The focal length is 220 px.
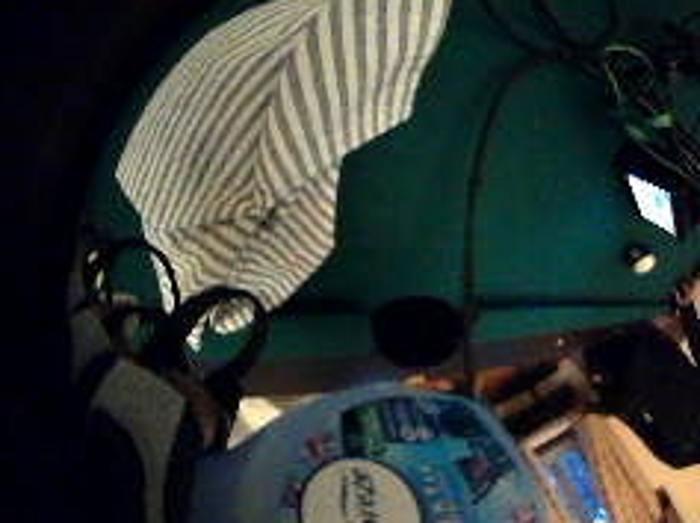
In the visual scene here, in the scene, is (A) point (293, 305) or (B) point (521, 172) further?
(A) point (293, 305)

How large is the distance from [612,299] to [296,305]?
59.8cm

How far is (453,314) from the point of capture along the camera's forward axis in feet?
0.868

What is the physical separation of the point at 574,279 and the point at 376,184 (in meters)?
0.337

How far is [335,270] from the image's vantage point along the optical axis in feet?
0.815

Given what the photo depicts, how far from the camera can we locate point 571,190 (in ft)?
0.576

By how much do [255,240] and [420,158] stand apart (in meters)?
0.160

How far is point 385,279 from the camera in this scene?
252 millimetres

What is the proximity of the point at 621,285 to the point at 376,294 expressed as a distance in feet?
1.639

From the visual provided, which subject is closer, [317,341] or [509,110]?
[509,110]

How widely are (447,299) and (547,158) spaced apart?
210 mm

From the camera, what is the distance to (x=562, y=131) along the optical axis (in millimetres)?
148

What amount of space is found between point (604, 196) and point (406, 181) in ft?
0.899

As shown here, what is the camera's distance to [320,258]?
23.2cm

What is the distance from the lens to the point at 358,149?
0.612 feet

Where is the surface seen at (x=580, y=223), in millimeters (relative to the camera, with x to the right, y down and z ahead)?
(291, -70, 191)

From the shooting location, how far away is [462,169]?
0.189 metres

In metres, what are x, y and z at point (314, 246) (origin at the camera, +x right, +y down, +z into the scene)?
(-0.034, -0.014, 0.223)

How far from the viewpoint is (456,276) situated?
9.66 inches

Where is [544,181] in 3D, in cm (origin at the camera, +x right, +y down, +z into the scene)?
(20.1, -10.1, 17.9)

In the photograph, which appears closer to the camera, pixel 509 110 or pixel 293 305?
pixel 509 110
